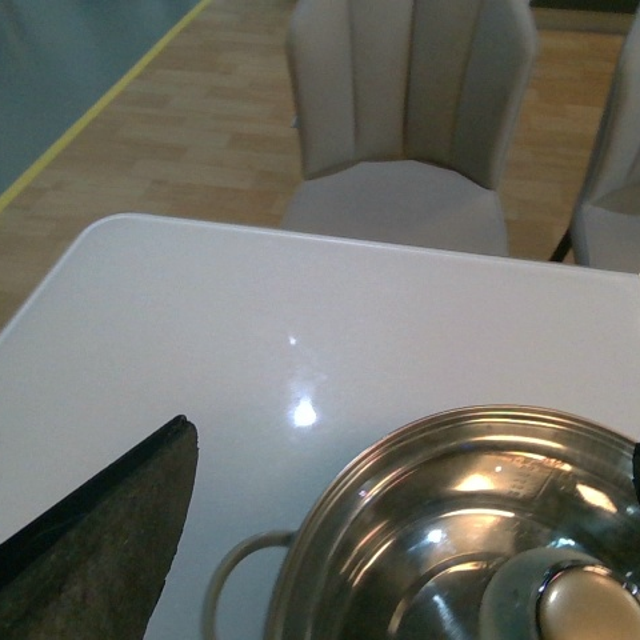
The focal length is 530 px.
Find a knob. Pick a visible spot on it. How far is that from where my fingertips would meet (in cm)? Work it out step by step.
Where the fingertips would meet: at (411, 440), depth ~ 10.2 cm
Knob: at (588, 600), depth ~ 19.2 cm
Forward = object depth - fingertip depth = 19.2 - 10.2 = 9.0 cm
Right of the fingertips ~ 7.3 cm
Down from the fingertips ~ 7.8 cm
Total distance = sqrt(forward**2 + right**2 + down**2) = sqrt(9.0**2 + 7.3**2 + 7.8**2) = 14.0 cm
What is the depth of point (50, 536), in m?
0.07
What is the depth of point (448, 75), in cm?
109.9
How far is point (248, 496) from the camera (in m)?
0.42
